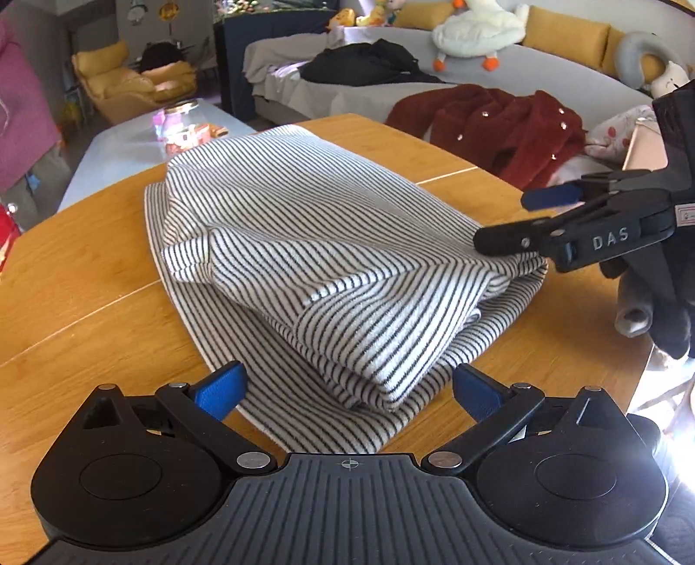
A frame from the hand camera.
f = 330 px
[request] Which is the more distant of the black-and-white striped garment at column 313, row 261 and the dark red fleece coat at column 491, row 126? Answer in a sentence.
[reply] As for the black-and-white striped garment at column 313, row 261 and the dark red fleece coat at column 491, row 126, the farther away is the dark red fleece coat.
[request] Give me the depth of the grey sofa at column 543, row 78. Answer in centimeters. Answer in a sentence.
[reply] The camera sees the grey sofa at column 543, row 78 at a depth of 96 cm.
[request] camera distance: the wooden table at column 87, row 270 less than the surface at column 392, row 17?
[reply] yep
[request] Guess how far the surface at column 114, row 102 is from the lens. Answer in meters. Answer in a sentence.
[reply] From the lens, the surface at column 114, row 102 is about 1.52 m away.
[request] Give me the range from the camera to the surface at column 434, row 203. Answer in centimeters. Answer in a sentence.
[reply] In camera coordinates, the surface at column 434, row 203 has a depth of 23 cm.
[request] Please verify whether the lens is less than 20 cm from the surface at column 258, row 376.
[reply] yep
